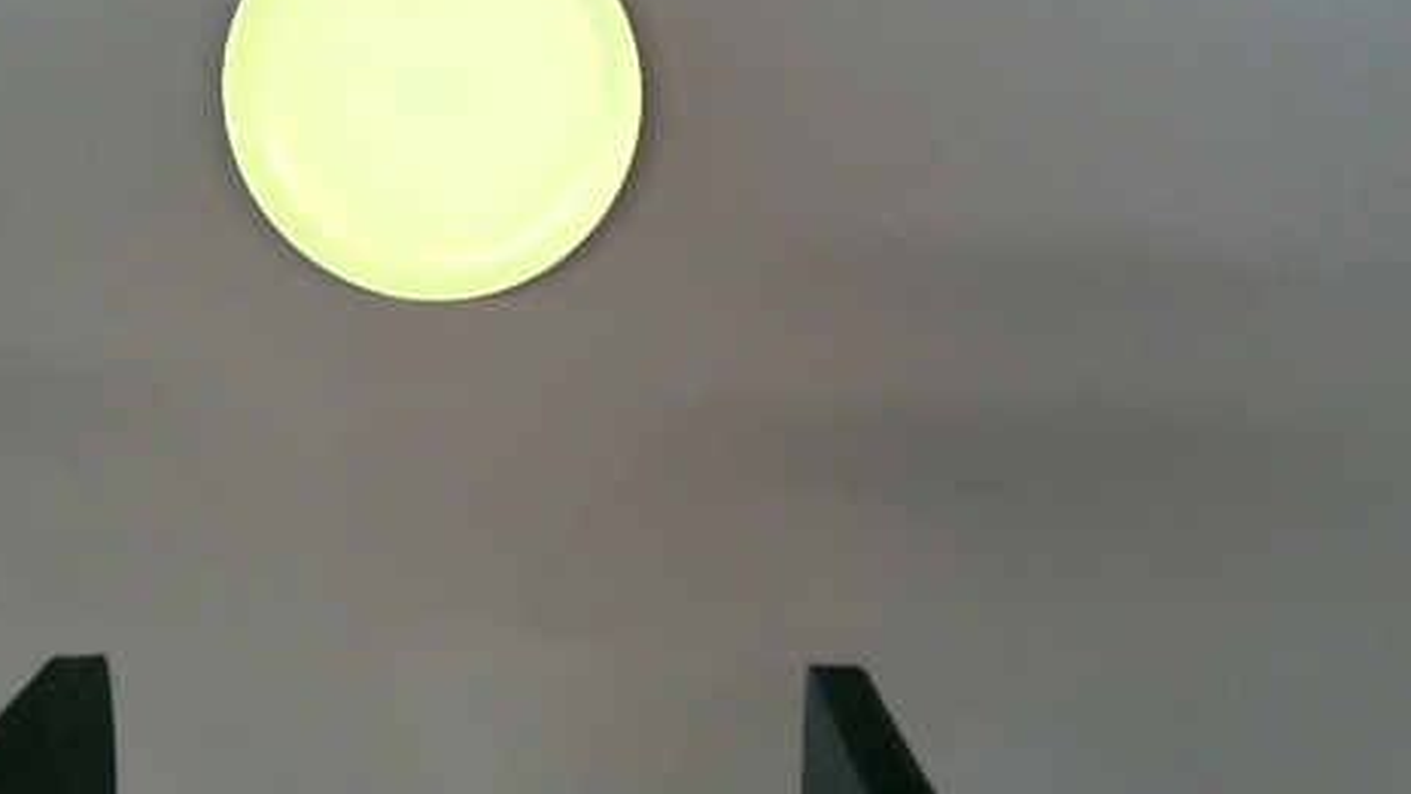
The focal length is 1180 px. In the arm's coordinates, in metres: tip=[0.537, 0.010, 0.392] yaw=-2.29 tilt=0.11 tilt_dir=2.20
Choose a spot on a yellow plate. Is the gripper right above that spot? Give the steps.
Yellow plate: at (430, 56)
Where the gripper would land: (536, 211)
Offset right in the picture ≈ -0.046 m
Offset up in the picture ≈ 0.070 m
Picture right, in the arm's axes = (cos(yaw), sin(yaw)) = (cos(-2.29), sin(-2.29)) = (-0.659, -0.752)
Picture up, in the arm's axes = (-sin(yaw), cos(yaw)) = (0.752, -0.659)
Move = offset right × picture right + offset up × picture up = -0.046 × (-0.659, -0.752) + 0.070 × (0.752, -0.659) = (0.083, -0.012) m
Goal = tip + move = (0.537, 0.010) + (0.083, -0.012) = (0.620, -0.002) m
Distance to move = √(0.083² + (-0.012)²) = 0.084 m
Lined up (within 0.02 m)? 0.084 ≥ 0.02, so no
